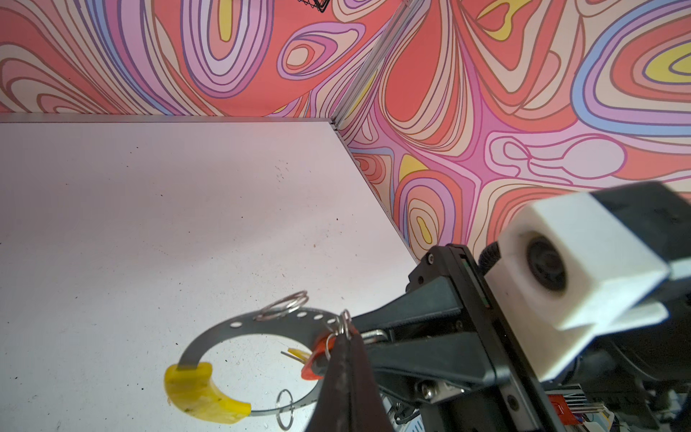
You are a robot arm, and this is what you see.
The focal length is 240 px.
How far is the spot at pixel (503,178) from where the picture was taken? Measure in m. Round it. Roughly 0.63 meters from the viewpoint.
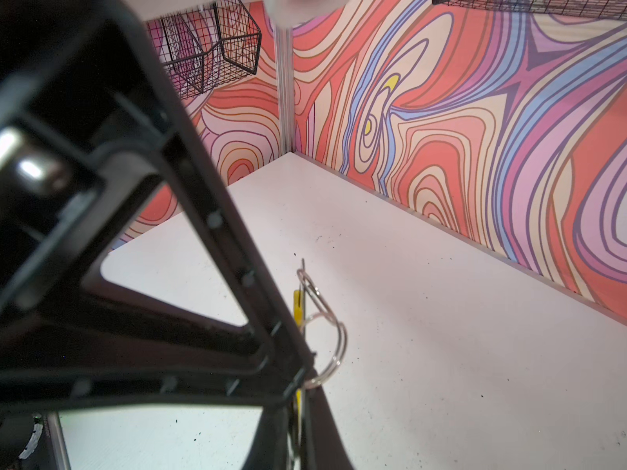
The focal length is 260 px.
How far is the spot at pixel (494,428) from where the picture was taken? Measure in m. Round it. Roughly 0.36 meters from the viewpoint.
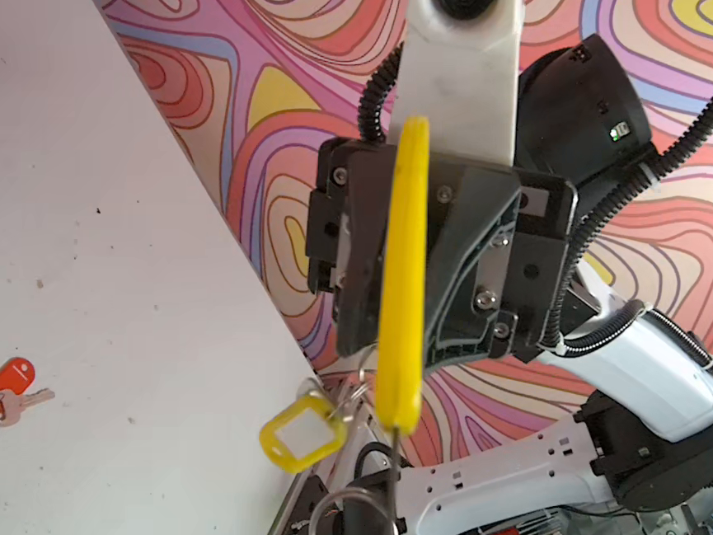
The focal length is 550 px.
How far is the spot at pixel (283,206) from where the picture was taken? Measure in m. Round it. Roughly 0.83 meters from the viewpoint.
